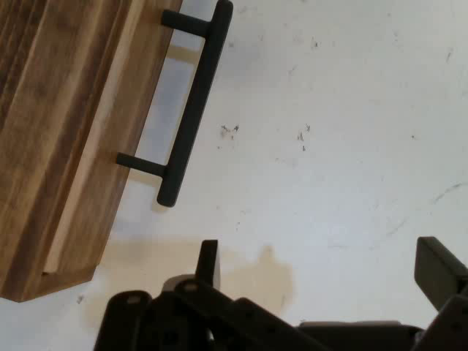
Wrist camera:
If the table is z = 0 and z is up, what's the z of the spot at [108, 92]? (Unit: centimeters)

12.3 cm.

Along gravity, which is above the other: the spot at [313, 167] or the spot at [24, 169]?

The spot at [24, 169].

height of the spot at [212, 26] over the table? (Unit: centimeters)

7.1 cm.

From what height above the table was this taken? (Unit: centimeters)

42.1 cm.

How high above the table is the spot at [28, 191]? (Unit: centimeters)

13.5 cm.

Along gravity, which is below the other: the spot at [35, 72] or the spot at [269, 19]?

The spot at [269, 19].

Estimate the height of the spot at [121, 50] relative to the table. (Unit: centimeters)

12.4 cm.

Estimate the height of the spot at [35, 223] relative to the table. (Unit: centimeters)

13.2 cm.

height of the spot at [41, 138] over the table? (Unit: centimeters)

13.6 cm.

